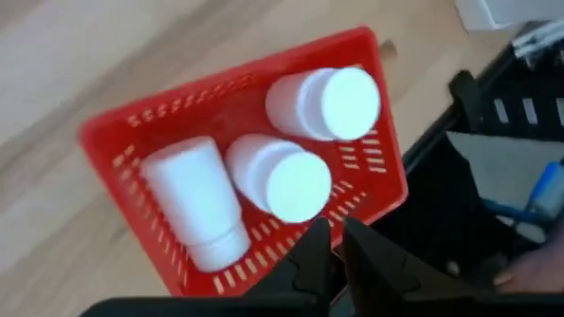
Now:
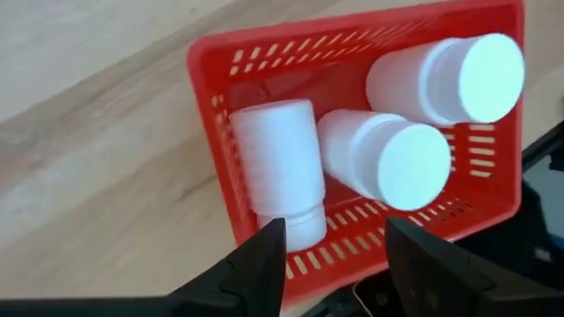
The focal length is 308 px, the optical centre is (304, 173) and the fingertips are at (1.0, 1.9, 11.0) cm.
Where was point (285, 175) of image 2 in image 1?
[198, 208]
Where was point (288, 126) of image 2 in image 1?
[193, 167]
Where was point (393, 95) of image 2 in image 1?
[285, 118]
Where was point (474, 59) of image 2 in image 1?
[333, 95]
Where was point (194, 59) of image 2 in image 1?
[87, 137]
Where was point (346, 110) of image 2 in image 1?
[248, 137]
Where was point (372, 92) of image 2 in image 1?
[270, 114]
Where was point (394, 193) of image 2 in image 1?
[285, 211]
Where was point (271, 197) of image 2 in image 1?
[191, 229]
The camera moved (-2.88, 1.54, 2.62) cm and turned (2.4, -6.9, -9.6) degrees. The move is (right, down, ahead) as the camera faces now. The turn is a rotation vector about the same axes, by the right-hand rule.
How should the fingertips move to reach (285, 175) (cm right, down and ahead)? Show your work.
In image 1: (198, 208)
Lens distortion: small
Corrected for the turn = (198, 208) rotated by (-2.4, 6.9, 9.6) degrees = (232, 205)
Parallax in x = 232 - 285 = -53 px
Pixels from centre = 232 - 304 = -72 px
Depth = (focal length * move right - pixels from centre * move ahead) / parallax = (308 * (-2.88) - (-72) * 2.62) / (-53) = (-887.04 - (-188.64)) / (-53) = -698.4 / (-53) = 13.2 cm
Right of the camera = (x - centre x) * depth / focal length = (285 - 304) * 13.2 / 308 = -0.8 cm
Down from the camera = (y - centre y) * depth / focal length = (175 - 173) * 13.2 / 308 = 0.1 cm
From the fingertips = (right, down, depth) - fingertips = (-0.8, 0.1, 13.2) - (1.0, 1.9, 11.0) = (-1.8, -1.8, 2.2) cm
Is that point where the fingertips would close? no
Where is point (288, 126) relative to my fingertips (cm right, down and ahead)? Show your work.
In image 1: (193, 167)
Lens distortion: small
Corrected for the turn = (193, 167) rotated by (-2.4, 6.9, 9.6) degrees = (235, 165)
Parallax in x = 235 - 288 = -53 px
Pixels from centre = 235 - 304 = -69 px
Depth = (focal length * move right - pixels from centre * move ahead) / parallax = (308 * (-2.88) - (-69) * 2.62) / (-53) = (-887.04 - (-180.78)) / (-53) = -706.26 / (-53) = 13.3 cm
Right of the camera = (x - centre x) * depth / focal length = (288 - 304) * 13.3 / 308 = -0.7 cm
Down from the camera = (y - centre y) * depth / focal length = (126 - 173) * 13.3 / 308 = -2.0 cm
From the fingertips = (right, down, depth) - fingertips = (-0.7, -2.0, 13.3) - (1.0, 1.9, 11.0) = (-1.7, -3.9, 2.3) cm
Is that point where the fingertips would close? no
